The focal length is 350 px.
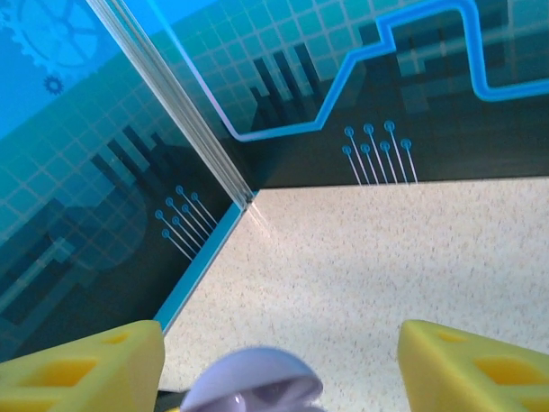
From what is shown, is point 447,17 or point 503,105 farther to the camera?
point 503,105

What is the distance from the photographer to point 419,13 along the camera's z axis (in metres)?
0.447

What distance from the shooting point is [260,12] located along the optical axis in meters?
0.543

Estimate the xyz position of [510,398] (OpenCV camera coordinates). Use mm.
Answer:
(38, 31, 56)

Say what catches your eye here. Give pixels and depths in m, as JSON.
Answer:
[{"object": "lid", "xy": [250, 383], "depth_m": 0.110}]

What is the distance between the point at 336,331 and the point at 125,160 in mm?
495

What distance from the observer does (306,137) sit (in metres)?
0.688

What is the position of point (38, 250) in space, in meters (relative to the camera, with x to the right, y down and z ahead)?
(-0.381, 0.071, 0.563)

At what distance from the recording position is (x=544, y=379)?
0.062 metres

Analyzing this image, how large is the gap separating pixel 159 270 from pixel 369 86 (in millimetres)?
539

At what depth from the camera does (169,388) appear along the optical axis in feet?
1.849

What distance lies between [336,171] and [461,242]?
282mm

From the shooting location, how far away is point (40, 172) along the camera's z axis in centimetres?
56.8

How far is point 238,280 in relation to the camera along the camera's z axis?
26.40 inches

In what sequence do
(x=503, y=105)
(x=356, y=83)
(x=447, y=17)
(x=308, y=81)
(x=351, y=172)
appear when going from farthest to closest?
(x=351, y=172) > (x=308, y=81) > (x=356, y=83) > (x=503, y=105) > (x=447, y=17)

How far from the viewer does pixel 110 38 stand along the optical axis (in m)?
0.655

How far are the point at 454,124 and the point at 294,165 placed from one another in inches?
12.86

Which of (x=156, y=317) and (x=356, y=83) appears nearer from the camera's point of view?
(x=356, y=83)
